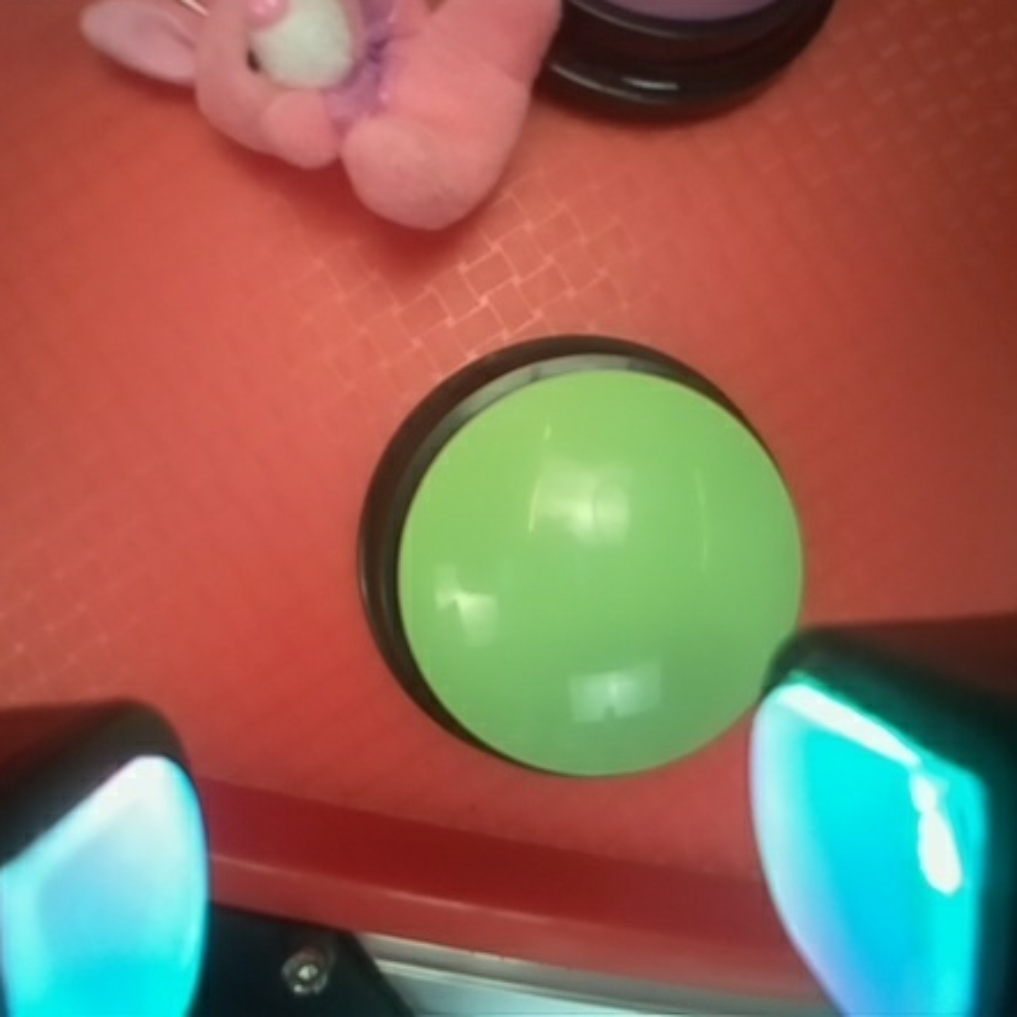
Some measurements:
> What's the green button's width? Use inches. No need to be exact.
3 in
